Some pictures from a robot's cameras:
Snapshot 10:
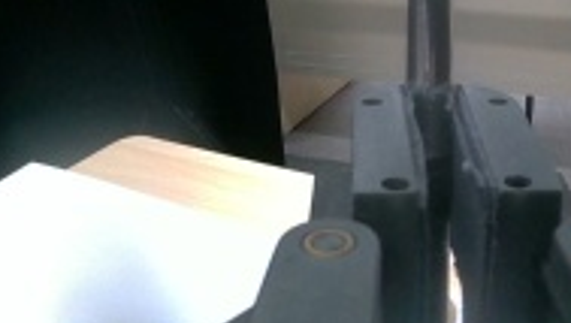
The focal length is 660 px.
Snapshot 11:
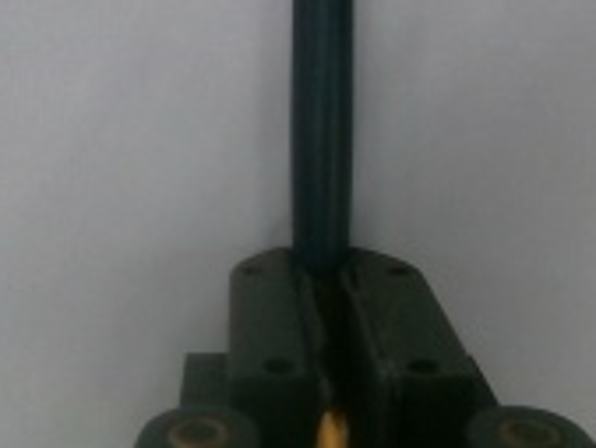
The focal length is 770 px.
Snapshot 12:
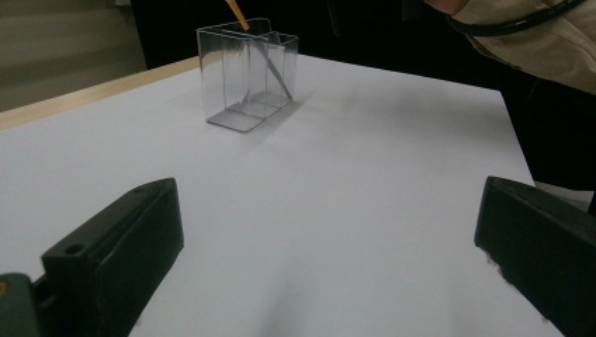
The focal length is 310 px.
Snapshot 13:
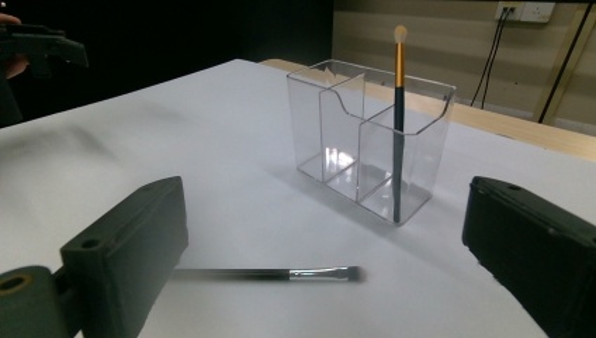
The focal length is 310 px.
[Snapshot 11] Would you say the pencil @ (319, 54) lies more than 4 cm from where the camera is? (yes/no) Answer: Yes.
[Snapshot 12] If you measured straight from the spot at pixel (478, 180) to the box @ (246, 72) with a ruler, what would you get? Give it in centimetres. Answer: I get 25.6 cm.
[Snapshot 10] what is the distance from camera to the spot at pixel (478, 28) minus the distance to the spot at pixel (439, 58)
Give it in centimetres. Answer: It's 133.0 cm deeper.
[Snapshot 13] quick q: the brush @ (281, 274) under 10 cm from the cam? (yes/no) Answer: No.
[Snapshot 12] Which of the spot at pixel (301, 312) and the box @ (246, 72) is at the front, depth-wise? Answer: The spot at pixel (301, 312), I think.
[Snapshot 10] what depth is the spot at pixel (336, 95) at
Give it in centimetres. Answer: Around 227.4 cm.
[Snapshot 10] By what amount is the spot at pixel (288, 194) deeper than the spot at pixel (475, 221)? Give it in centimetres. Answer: Close to 44.8 cm.
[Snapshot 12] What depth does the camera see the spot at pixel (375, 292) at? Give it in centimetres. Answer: I'd say 18.5 cm.
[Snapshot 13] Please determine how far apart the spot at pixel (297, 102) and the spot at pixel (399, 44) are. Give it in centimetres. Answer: About 9.6 cm, straight-line.
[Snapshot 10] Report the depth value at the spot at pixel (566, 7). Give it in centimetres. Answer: It's roughly 129.4 cm from the lens.
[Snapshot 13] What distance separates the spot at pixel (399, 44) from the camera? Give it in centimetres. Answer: I'd estimate 24.1 cm.
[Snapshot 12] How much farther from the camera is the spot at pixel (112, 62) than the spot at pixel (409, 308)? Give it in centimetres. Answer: Estimated 135.2 cm.
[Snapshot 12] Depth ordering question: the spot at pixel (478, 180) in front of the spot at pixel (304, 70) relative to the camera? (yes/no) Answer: Yes.
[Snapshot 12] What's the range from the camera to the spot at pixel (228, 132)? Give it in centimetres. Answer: 33.9 cm or so.
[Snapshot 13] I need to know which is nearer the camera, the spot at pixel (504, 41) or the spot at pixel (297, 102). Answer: The spot at pixel (297, 102) is nearer the lens.
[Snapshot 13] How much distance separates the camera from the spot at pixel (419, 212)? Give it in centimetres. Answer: Roughly 25.9 cm.
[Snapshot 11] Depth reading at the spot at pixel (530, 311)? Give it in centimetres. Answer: Close to 10.9 cm.
